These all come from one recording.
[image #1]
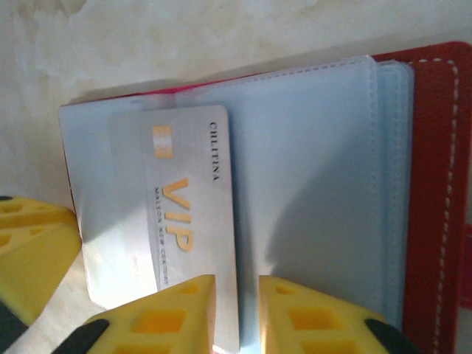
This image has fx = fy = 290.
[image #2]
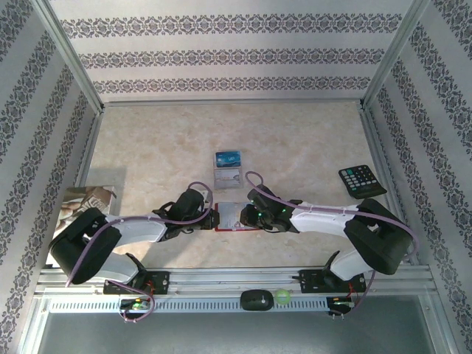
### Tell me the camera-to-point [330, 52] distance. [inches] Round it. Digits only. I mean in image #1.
3

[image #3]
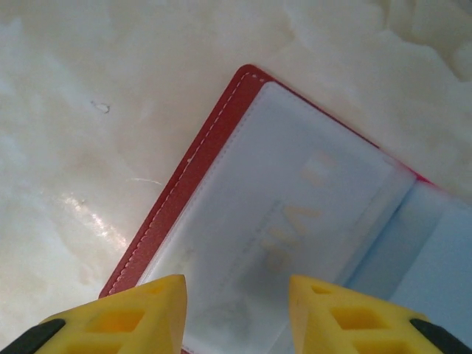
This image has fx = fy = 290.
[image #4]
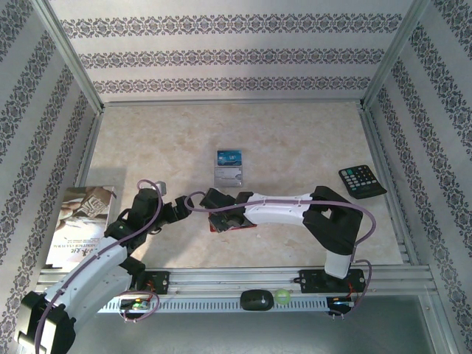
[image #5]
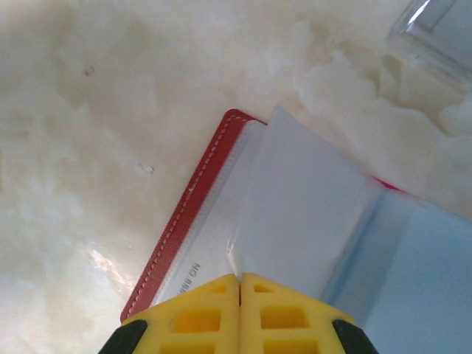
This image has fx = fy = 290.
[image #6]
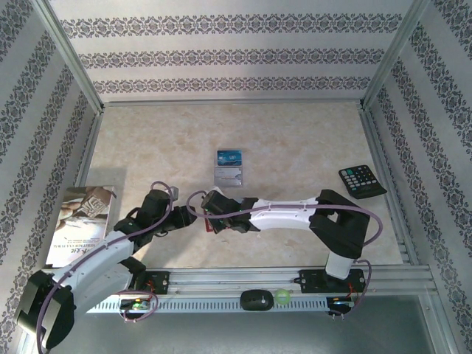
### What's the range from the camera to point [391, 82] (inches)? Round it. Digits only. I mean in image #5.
5

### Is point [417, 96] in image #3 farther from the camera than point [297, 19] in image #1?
Yes.

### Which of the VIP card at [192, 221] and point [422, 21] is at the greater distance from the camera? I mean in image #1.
VIP card at [192, 221]

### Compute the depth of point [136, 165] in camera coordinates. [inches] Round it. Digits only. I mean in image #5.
5

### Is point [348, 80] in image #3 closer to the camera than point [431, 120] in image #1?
No.

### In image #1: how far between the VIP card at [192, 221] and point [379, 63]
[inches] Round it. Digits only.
3

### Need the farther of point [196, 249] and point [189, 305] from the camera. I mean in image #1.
point [196, 249]

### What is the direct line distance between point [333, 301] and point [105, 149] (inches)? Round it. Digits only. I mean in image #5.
5

